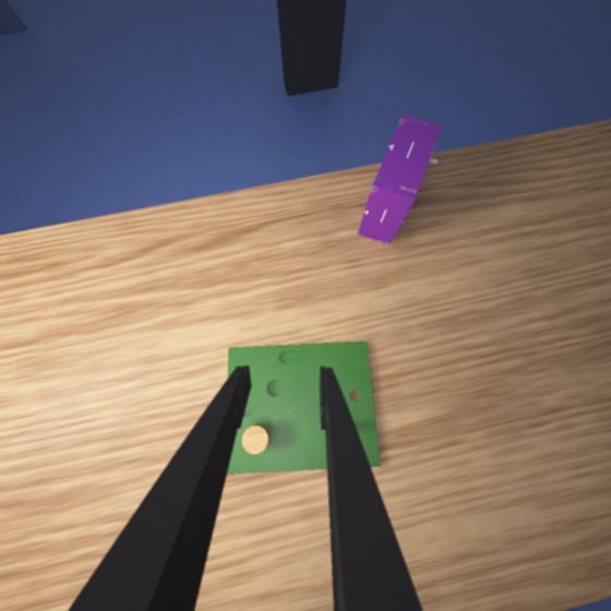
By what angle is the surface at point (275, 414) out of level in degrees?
Roughly 0 deg.
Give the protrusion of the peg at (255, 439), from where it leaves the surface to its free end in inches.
Roughly 1.1 inches.
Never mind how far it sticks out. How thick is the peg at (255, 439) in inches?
Roughly 1.3 inches.
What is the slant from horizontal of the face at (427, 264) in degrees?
Roughly 0 deg.
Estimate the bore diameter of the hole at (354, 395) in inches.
Roughly 0.7 inches.
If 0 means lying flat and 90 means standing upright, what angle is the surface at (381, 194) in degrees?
Roughly 89 deg.
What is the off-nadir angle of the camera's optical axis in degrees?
Roughly 17 deg.
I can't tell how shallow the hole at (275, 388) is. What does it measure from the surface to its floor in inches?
Roughly 0.3 inches.
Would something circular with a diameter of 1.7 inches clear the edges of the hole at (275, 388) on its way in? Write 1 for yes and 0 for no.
0
